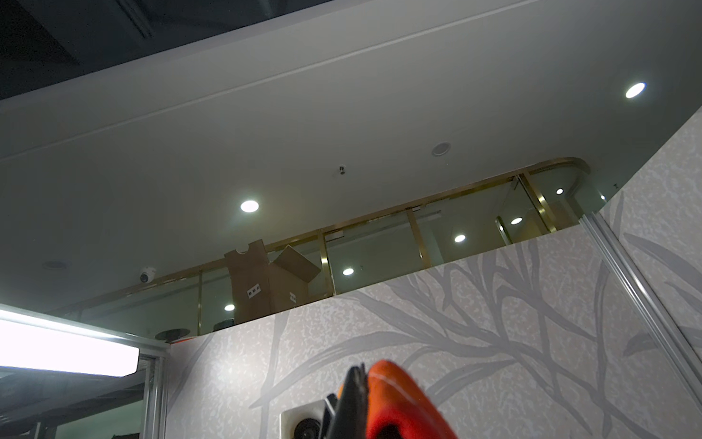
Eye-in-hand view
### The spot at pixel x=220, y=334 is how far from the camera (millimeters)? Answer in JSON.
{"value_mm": 773}

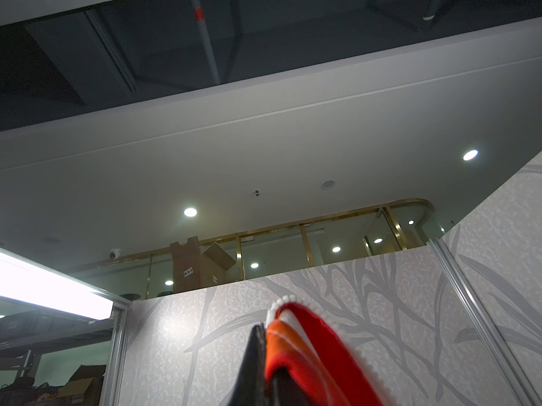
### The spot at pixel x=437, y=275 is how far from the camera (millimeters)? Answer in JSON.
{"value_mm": 718}

